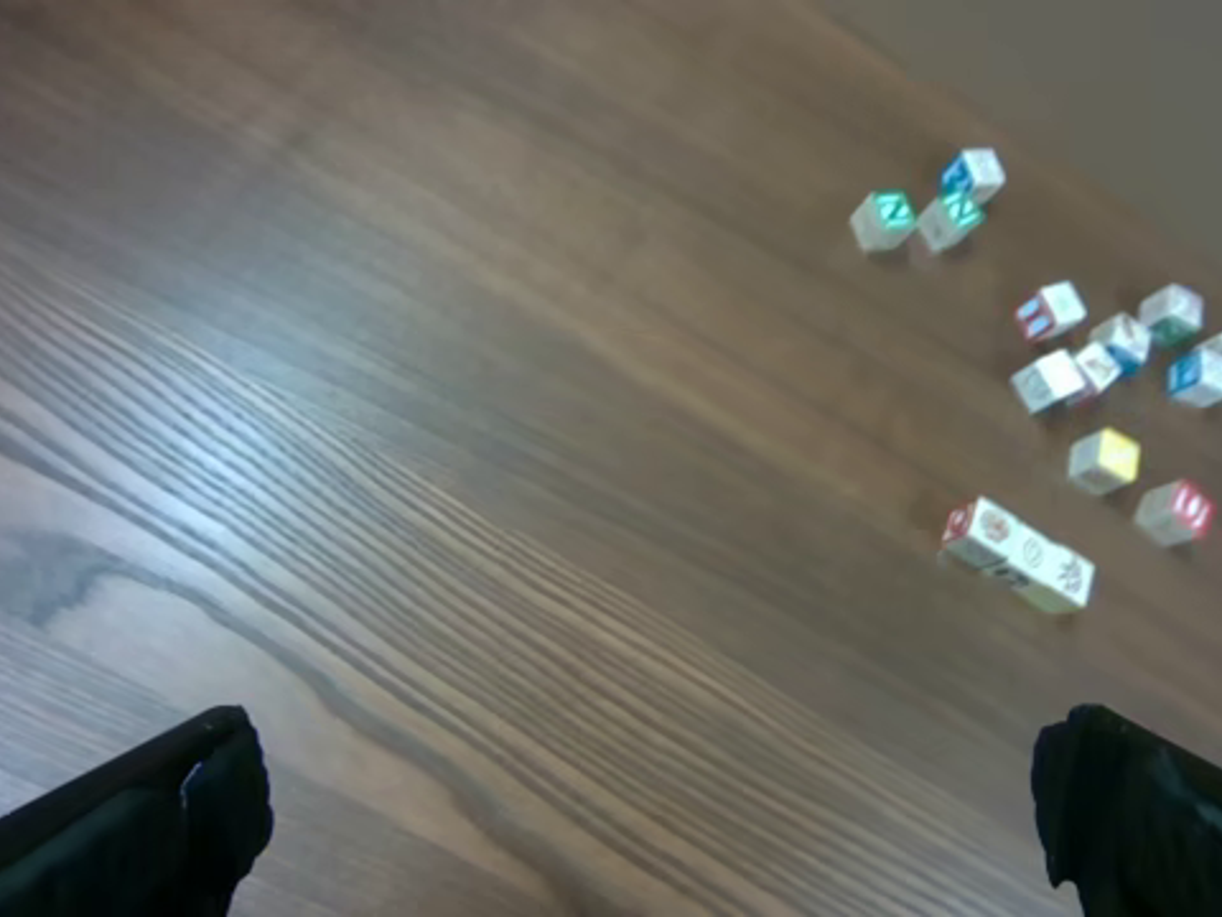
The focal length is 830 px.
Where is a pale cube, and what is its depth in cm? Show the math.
Position in the image: (1106, 457)
Opposite edges: (1070, 479), (1136, 446)
Apparent size = √((1136 − 1070)² + (479 − 446)²) = 74 px
True size ≈ 4.7 cm
Depth = focal length × true size ÷ apparent size = 830 × 4.7 ÷ 74 = 52.7 cm
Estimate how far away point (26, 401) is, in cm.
40.3
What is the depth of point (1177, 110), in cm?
60.8
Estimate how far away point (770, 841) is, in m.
0.43
